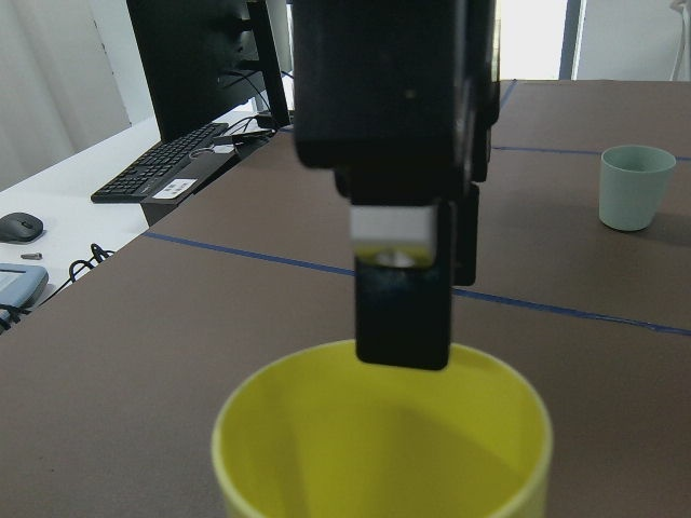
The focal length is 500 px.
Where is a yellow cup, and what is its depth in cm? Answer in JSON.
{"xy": [329, 434], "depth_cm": 13.0}
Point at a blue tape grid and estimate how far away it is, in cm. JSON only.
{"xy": [516, 302], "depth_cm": 52.2}
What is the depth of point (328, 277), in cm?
59.3
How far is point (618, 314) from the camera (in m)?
0.49
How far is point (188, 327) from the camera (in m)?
0.55
